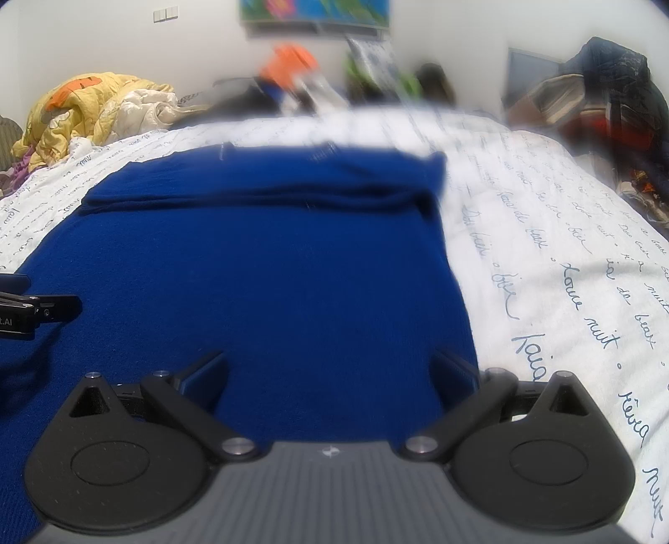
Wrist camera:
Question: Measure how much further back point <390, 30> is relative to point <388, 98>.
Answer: 102.2 cm

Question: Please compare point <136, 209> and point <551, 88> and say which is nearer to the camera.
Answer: Point <136, 209>

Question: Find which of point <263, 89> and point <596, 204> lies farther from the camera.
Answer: Point <263, 89>

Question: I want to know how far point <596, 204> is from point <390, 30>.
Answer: 249.3 cm

